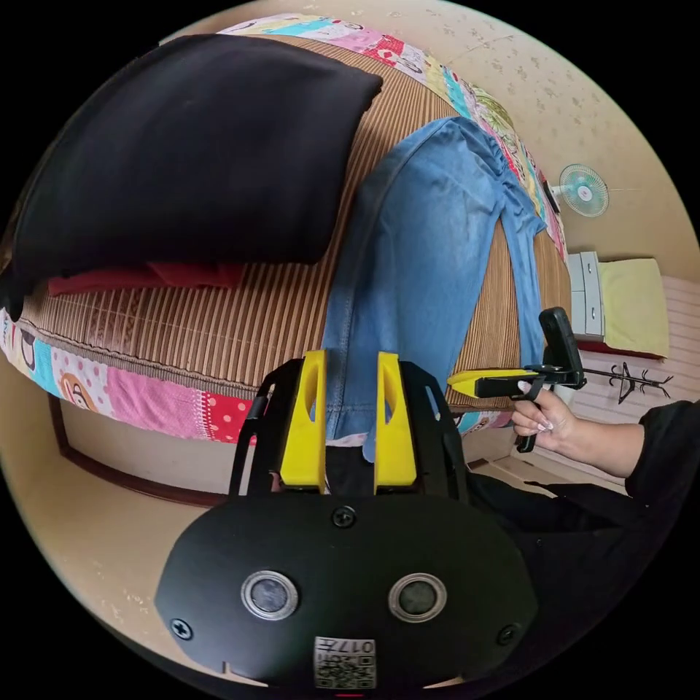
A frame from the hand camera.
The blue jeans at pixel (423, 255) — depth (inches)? Roughly 11.2 inches from the viewpoint.
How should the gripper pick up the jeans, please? Pinch a fold gently and lift slowly.
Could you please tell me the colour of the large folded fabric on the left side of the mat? The large folded fabric is black.
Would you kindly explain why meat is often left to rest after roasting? Resting lets the juices settle back into the meat so it stays moist when sliced.
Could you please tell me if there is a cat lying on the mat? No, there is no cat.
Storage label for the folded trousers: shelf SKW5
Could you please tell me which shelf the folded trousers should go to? Shelf SKW5
